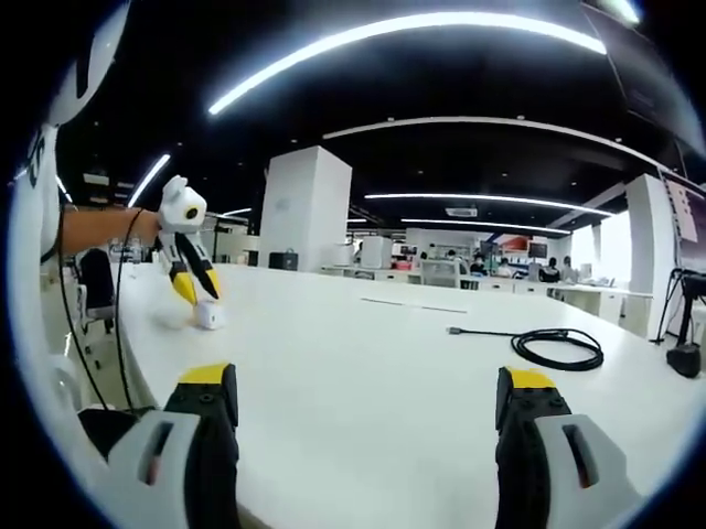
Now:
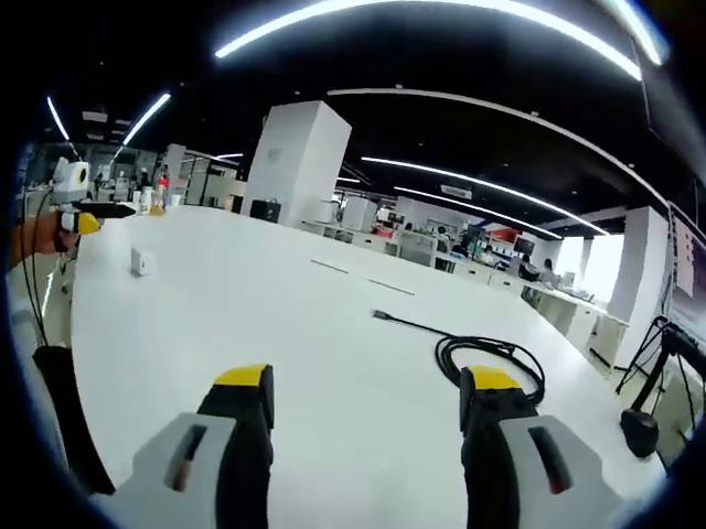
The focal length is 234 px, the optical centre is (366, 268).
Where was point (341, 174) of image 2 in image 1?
[349, 216]
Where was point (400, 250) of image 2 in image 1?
[424, 280]
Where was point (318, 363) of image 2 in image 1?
[439, 374]
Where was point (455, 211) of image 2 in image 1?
[464, 231]
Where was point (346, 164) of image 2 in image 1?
[352, 205]
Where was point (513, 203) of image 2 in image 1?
[518, 210]
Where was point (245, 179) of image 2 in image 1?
[257, 233]
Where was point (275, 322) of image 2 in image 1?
[378, 352]
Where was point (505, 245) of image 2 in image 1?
[519, 254]
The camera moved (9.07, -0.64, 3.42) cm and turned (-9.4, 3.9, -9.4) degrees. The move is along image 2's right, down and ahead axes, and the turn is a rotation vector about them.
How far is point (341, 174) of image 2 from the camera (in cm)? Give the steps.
Match in image 1: (349, 216)
Lens distortion: small
With the camera's turn undone = (349, 216) rotated by (9.4, -3.9, 9.4) degrees = (344, 170)
Disparity in y = 170 - 174 = -4 px, too small to triangulate
Depth by eye ≈ 520.5 cm
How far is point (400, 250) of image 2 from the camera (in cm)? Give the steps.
Match in image 1: (424, 280)
Lens distortion: small
With the camera's turn undone = (424, 280) rotated by (9.4, -3.9, 9.4) degrees = (408, 250)
Disparity in x = 408 - 400 = 8 px, too small to triangulate
Depth by eye ≈ 237.9 cm
